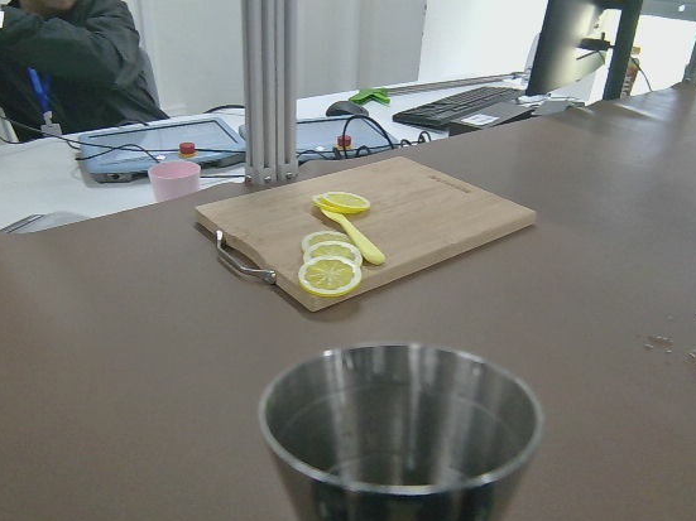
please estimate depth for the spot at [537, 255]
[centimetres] 64.5
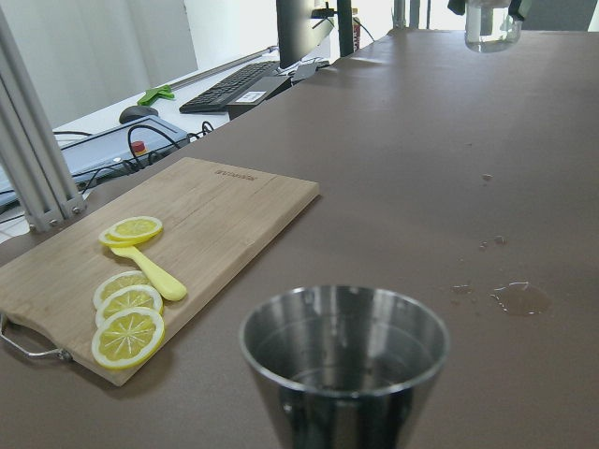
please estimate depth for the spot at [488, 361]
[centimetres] 33.4
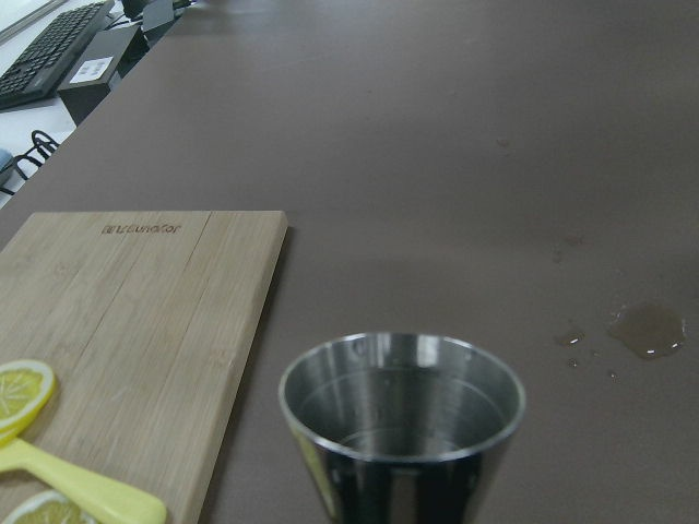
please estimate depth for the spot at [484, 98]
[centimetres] 53.4
